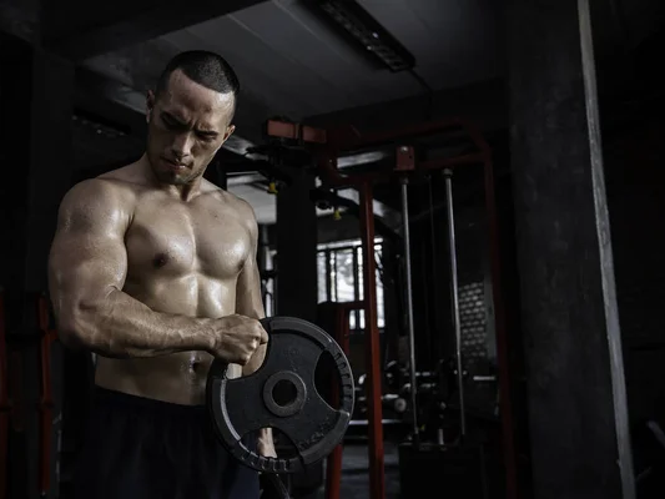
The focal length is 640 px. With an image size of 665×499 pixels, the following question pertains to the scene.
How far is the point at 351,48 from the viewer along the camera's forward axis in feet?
13.7

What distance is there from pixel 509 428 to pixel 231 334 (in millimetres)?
1613

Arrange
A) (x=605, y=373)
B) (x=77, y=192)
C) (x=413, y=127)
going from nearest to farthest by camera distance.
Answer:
(x=77, y=192)
(x=605, y=373)
(x=413, y=127)

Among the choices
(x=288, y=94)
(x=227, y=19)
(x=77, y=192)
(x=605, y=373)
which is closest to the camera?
(x=77, y=192)

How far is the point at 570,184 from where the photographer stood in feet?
7.09

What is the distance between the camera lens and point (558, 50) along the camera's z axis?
2265 millimetres

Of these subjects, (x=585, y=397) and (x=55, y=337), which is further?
(x=55, y=337)

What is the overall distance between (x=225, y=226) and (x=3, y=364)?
2079 millimetres

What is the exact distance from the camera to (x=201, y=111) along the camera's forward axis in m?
1.16

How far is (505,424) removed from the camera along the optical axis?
2.36m

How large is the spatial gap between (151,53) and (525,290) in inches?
112

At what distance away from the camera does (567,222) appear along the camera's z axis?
7.06ft

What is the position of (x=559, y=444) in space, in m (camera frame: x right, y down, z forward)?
(0.73, 0.63, 2.08)

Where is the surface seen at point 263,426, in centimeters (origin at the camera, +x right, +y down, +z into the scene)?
(-12, 30, 109)

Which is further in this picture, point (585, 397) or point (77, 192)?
point (585, 397)

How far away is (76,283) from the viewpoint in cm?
102

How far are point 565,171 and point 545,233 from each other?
219mm

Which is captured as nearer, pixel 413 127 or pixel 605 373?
pixel 605 373

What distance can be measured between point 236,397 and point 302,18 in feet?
10.2

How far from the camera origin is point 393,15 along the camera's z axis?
12.3ft

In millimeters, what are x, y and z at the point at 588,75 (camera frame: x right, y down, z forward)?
(887, -604, 2247)

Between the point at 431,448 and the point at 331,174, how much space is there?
121 cm

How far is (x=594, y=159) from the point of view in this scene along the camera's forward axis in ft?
7.14
